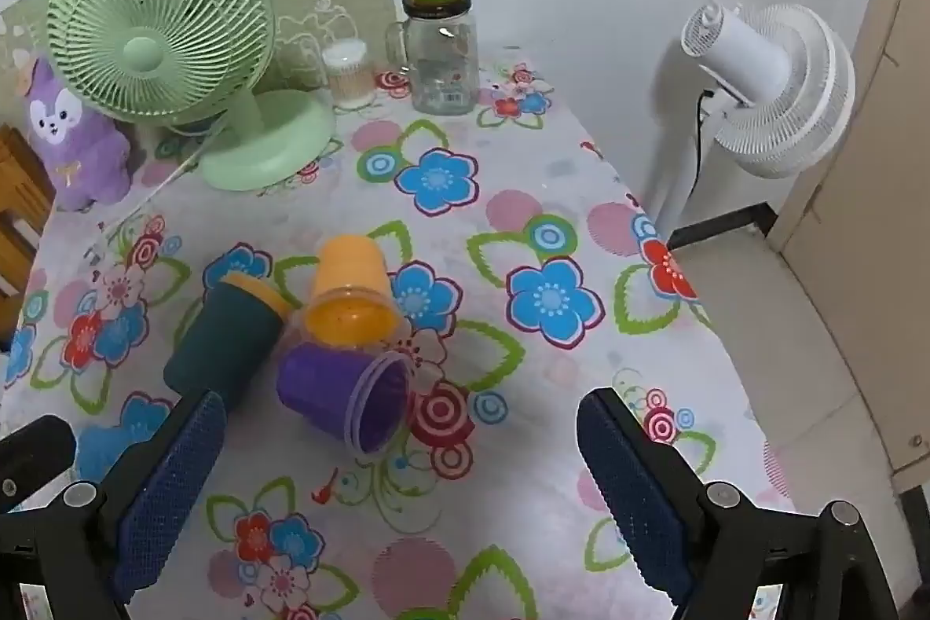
Query: If you covered the right half of this photo with your hand, would most of the white fan still be visible?
Result: no
Query: If this image were shown on a transparent display and viewed from its back, is the orange cup at pixel (353, 311) to the right or left of the white fan?
Result: right
Query: If a cord tied at the lens exactly reached the white fan, would it be too short for the purple cup at pixel (349, 392)?
Result: no
Query: Towing the purple cup at pixel (349, 392) and the white fan away from the lens together, is the purple cup at pixel (349, 392) the trailing one?
Result: yes
